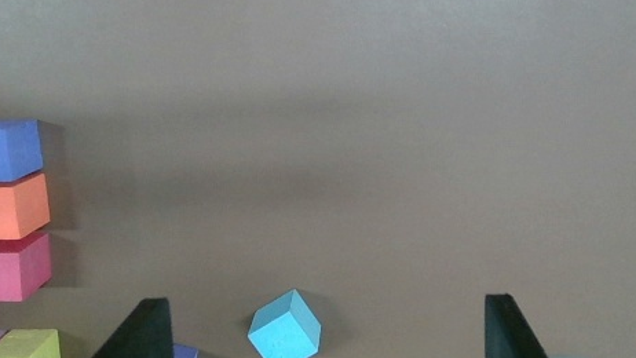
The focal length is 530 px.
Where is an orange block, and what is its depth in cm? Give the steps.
Position in the image: (11, 209)
Edge pixels: (3, 184), (12, 238)
Span in the image = √((12 - 3)² + (238 - 184)²) = 55 px
Real span ≈ 6.3 cm
Depth = focal length · real span / span in the image = 530 · 6.3 / 55 = 60.7 cm
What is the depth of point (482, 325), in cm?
67.3
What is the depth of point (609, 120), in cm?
63.1
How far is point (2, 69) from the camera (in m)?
0.629
